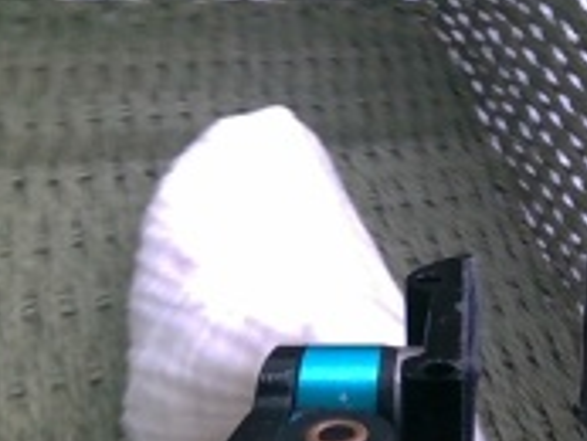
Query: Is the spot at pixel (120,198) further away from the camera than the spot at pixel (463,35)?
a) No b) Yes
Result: a
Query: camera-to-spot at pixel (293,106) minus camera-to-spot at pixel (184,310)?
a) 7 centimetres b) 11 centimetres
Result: b
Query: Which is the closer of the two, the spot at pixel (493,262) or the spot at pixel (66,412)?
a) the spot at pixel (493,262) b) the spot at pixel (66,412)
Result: b
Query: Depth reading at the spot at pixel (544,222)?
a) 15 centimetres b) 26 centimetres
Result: b
